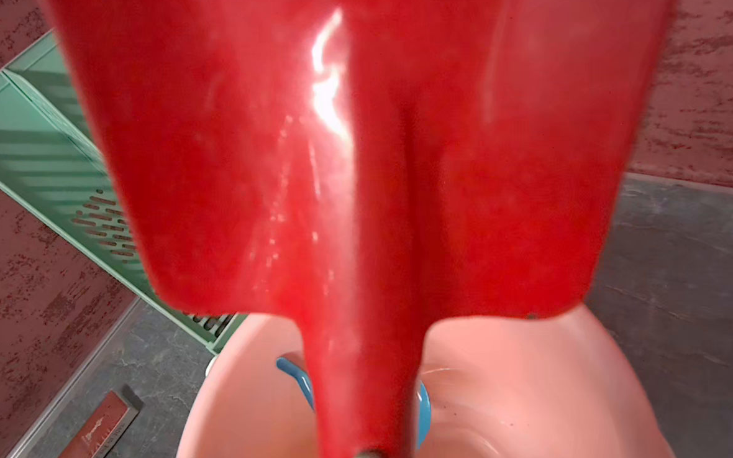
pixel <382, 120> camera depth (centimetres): 5.5
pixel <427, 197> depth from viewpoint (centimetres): 6.1
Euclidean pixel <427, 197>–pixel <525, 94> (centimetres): 1.8
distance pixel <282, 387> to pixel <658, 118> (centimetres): 40.2
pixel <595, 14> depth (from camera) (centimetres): 5.5
